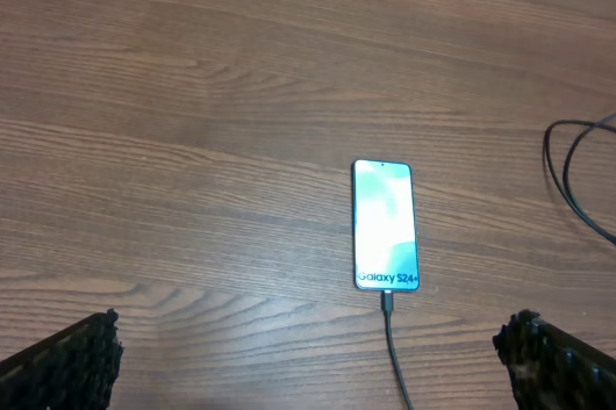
Along the approach vector, what's the offset from the TCP to the phone? No need to be exact.
Answer:
31cm
Tell me the sideways offset of the phone relative to the end effector. No need to be exact.
Answer:
Right 10cm
